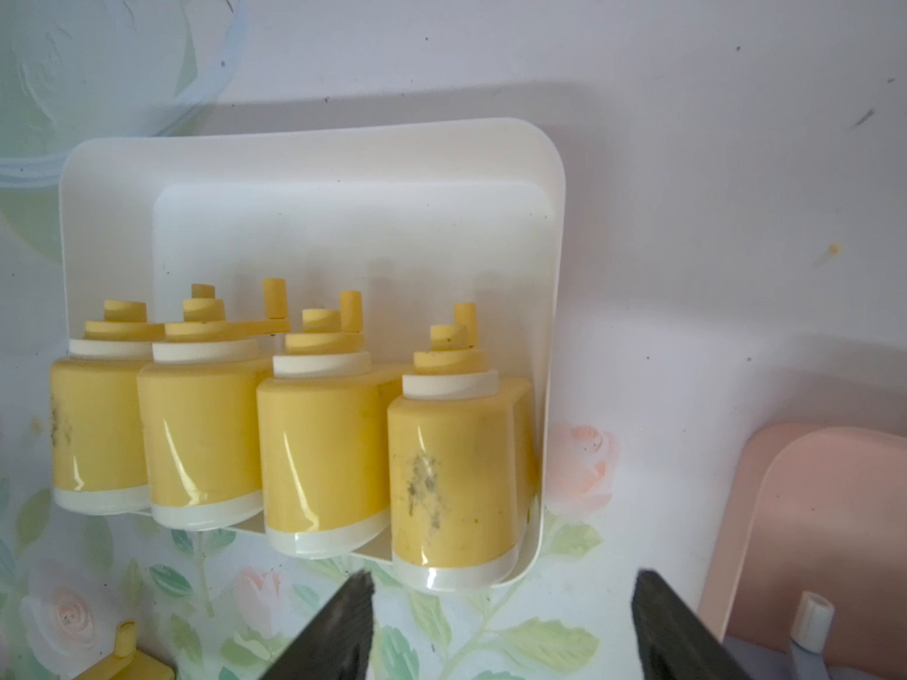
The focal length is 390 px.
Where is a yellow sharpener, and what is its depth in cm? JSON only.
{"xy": [126, 675], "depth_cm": 26.4}
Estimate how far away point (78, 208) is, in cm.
21.6
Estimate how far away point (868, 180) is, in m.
0.166
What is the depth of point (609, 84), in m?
0.184
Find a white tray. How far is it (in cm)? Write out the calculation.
Pixel: (417, 214)
Edges: (63, 261), (556, 295)
Apparent span = √((556 − 63)² + (295 − 261)²) = 494 px
True span ≈ 27.0 cm
Depth = focal length × true span ÷ apparent span = 390 × 27.0 ÷ 494 = 21.3 cm
